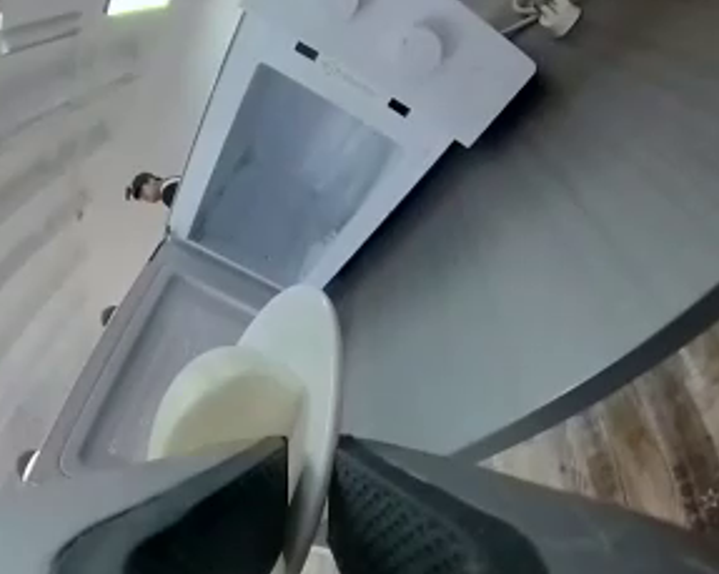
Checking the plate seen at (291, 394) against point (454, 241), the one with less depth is the plate seen at (291, 394).
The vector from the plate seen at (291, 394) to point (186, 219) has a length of 42.5 centimeters.
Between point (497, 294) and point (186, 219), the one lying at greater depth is point (186, 219).
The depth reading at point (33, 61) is 236.9 centimeters.
